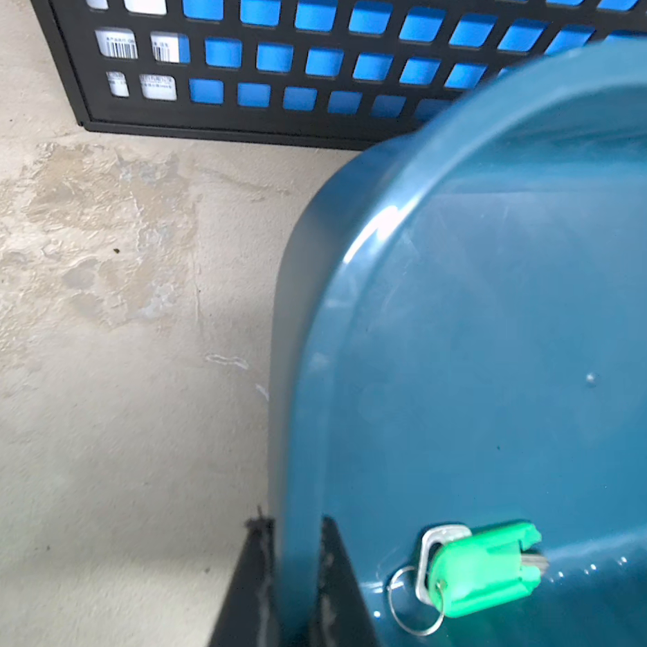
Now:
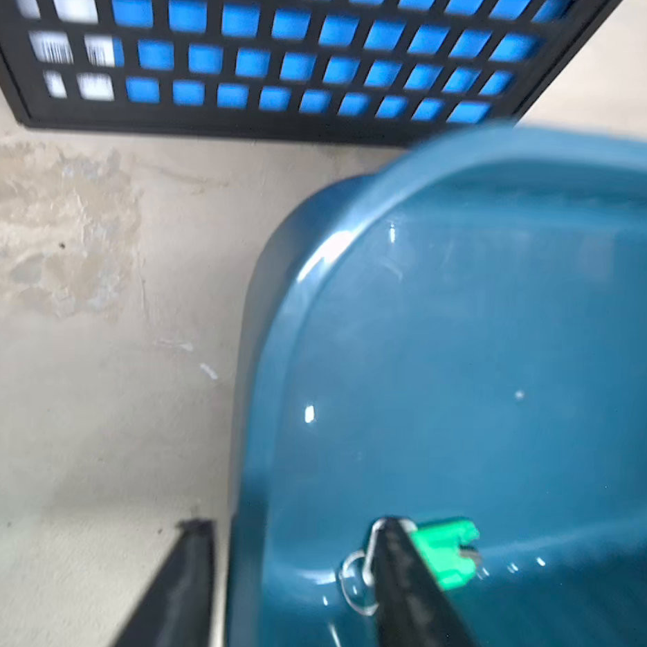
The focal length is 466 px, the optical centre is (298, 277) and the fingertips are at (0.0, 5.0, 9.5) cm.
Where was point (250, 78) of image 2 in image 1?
[321, 78]
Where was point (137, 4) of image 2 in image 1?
out of view
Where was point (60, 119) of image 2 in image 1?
[121, 120]
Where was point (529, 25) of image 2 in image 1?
[641, 19]
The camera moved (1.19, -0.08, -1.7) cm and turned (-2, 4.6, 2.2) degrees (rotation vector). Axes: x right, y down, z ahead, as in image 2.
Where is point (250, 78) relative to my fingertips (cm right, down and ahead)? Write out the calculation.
In image 1: (321, 78)
Lens distortion: small
Without the rotation = (321, 78) rotated by (2, -4.6, -2.2) degrees = (276, 58)
Parallax in x = 276 − 250 = 26 px
Pixels from centre = 276 − 298 = -22 px
Depth = (focal length × move right − pixels from centre × move ahead) ÷ parallax = (466 × 1.19 − (-22) × (-1.7)) ÷ 26 = (554.54 − 37.4) ÷ 26 = 517.14 ÷ 26 = 19.9 cm
Right of the camera ≈ -2.0 cm
Down from the camera ≈ -8.0 cm
Offset = (right, down, depth) − fingertips = (-2.0, -8.0, 19.9) − (0.0, 5.0, 9.5) = (-2.0, -13.0, 10.4) cm
Would closing now pinch that exact spot? no
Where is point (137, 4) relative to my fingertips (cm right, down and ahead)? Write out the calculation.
In image 1: out of view, so can't triangulate
Depth ≈ 17.3 cm
Right of the camera ≈ -6.0 cm
Down from the camera ≈ -9.5 cm
Offset = (right, down, depth) − fingertips = (-6.0, -9.5, 17.3) − (0.0, 5.0, 9.5) = (-6.0, -14.5, 7.8) cm
Would closing now pinch that exact spot? no
